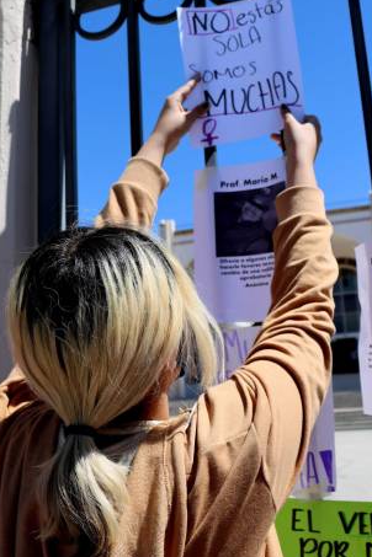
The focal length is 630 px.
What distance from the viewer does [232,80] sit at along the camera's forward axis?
1.64 m

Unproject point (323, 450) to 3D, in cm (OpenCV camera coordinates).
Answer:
(33, 41, 148)

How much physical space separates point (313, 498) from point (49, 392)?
832 mm

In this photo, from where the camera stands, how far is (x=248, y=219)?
163 centimetres

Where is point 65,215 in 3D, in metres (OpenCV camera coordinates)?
(-0.35, -0.18, 1.85)

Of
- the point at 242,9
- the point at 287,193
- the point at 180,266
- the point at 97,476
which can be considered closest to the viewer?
the point at 97,476

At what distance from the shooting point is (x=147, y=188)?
4.94ft

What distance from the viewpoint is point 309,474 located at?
4.88 ft

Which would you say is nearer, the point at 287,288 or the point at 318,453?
the point at 287,288

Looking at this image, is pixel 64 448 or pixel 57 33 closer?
pixel 64 448

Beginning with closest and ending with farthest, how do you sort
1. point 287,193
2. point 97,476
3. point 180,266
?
point 97,476
point 180,266
point 287,193

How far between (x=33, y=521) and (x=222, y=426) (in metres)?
0.34

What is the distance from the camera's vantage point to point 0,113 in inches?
72.0

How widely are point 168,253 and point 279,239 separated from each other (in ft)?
0.97

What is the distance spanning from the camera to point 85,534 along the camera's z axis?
883mm

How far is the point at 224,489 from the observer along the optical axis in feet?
3.00

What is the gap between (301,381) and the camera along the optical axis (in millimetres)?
1031

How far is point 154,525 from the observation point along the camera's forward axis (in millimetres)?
884

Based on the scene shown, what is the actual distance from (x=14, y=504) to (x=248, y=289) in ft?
2.63

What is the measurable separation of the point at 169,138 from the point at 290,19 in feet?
1.39

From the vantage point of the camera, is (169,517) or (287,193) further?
(287,193)

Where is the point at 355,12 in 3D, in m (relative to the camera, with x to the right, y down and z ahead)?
(0.42, -0.66, 1.56)

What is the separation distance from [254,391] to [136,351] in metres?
0.20
